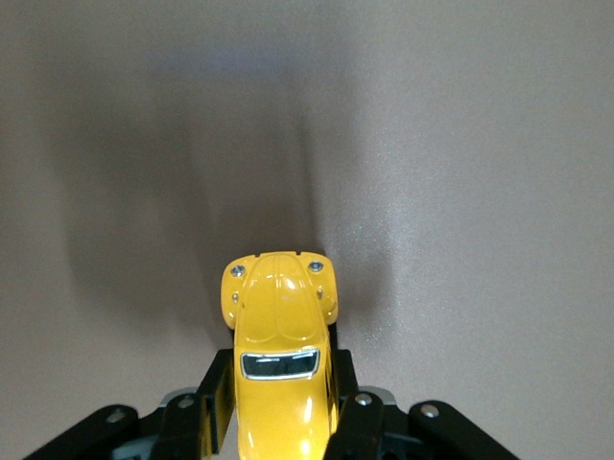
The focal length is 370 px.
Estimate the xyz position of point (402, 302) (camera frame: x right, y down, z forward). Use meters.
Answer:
(0.041, 0.031, 0.164)

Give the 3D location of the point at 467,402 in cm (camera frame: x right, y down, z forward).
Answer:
(7.4, 8.0, 17.2)

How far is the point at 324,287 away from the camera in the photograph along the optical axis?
0.146m

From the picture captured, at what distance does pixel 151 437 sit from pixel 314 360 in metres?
0.055

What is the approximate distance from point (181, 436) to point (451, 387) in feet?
0.417

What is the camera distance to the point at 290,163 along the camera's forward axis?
15.4 centimetres

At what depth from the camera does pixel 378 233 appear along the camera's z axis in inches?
6.25

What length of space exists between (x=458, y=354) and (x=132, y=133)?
0.561 ft

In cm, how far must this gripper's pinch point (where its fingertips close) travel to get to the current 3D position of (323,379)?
3.7

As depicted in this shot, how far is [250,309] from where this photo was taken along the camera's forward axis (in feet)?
0.447

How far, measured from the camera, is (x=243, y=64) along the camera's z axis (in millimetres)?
147

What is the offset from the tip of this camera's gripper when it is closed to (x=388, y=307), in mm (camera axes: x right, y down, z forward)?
(46, -26, 1)

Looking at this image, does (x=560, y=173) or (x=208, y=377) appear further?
(x=560, y=173)

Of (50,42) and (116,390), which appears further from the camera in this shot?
(116,390)

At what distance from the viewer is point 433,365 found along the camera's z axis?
0.555 feet

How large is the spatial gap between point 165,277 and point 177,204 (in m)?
0.033

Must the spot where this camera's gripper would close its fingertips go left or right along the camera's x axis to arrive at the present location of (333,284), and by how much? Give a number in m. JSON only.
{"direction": "right", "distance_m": 0.020}

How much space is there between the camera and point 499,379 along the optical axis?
17.0 cm

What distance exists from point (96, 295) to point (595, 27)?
9.23 inches

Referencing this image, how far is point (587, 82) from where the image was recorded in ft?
0.487

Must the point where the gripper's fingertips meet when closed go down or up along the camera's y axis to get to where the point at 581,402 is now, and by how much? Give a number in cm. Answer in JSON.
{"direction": "down", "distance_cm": 2.0}

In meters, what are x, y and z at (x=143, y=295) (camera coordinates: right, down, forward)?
(-0.073, 0.028, 0.163)

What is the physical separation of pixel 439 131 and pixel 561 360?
0.119 m

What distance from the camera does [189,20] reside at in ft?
0.475

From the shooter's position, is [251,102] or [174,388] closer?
[251,102]
